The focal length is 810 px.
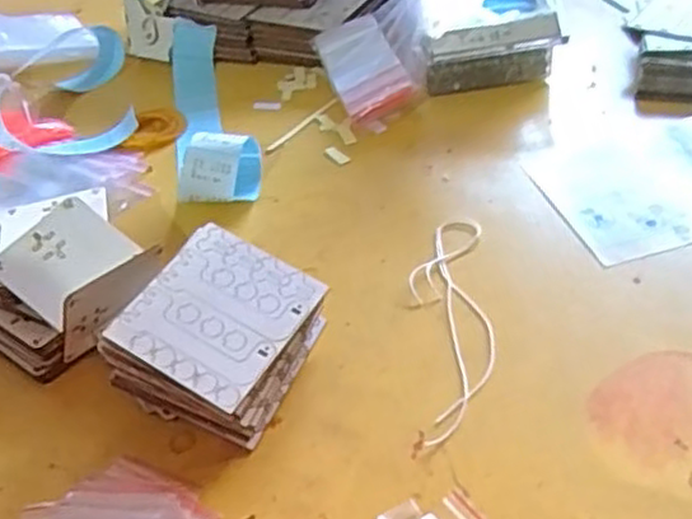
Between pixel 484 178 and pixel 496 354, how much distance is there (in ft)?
0.66

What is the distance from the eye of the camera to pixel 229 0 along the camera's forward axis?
84.6 centimetres

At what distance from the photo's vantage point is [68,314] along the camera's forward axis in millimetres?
492

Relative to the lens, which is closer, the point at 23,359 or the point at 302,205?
the point at 23,359

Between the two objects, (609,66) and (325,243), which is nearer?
(325,243)

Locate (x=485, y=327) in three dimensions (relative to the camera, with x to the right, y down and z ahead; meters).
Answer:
(0.090, 0.044, 0.521)

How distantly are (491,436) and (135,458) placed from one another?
0.679ft

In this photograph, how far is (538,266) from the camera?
56.5 cm

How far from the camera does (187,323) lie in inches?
18.46

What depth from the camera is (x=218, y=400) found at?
1.452 ft

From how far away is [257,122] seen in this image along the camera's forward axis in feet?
2.51

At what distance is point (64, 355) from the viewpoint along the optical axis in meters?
0.52

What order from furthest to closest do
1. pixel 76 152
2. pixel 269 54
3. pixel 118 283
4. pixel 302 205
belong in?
pixel 269 54 > pixel 76 152 > pixel 302 205 > pixel 118 283

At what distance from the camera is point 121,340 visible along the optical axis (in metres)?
0.46

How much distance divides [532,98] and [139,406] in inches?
17.84

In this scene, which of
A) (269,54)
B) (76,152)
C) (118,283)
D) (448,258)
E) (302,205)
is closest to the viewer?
(118,283)

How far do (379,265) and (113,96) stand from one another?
0.41 meters

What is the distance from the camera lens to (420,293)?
0.55 meters

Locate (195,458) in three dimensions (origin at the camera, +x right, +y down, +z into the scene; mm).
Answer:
(-87, 115, 468)

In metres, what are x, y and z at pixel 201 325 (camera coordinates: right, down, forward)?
(-0.083, 0.038, 0.468)

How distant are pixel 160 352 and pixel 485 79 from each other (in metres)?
0.43

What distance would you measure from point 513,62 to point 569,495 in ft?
1.45

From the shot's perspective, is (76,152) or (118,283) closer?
(118,283)
